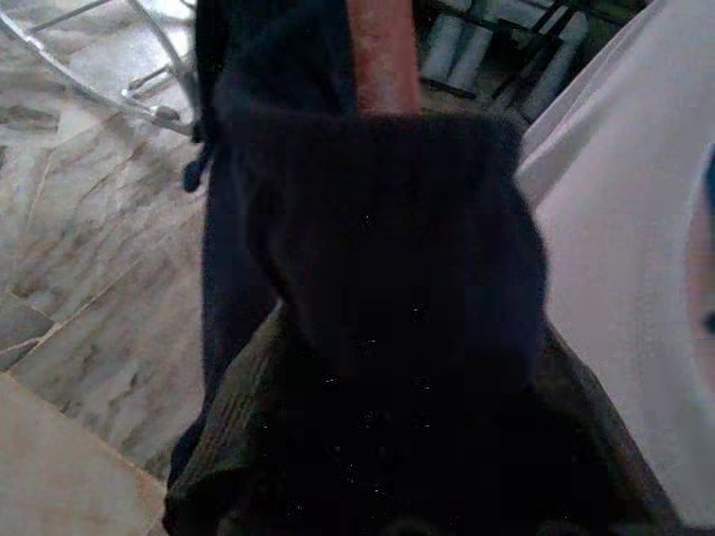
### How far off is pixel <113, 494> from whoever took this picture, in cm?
Around 62.1 centimeters

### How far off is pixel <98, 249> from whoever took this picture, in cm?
Around 81.2 centimeters

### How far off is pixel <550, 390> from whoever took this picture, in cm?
Around 6.2 centimeters

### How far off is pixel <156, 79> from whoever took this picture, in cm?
Around 107.6 centimeters

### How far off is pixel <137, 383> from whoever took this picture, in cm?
Around 70.7 centimeters

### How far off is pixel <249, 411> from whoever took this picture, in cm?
Around 6.0 centimeters

